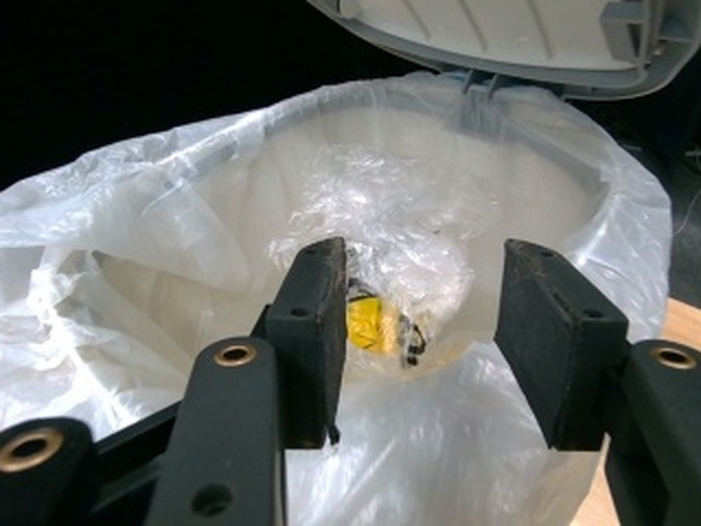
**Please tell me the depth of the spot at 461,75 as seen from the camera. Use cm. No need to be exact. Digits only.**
24

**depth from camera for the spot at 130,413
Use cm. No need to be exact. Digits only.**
13

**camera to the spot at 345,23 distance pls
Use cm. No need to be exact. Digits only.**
26

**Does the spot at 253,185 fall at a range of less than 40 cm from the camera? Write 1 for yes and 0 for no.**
1

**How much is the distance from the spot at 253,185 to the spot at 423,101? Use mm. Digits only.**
101

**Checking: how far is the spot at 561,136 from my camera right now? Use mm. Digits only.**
193

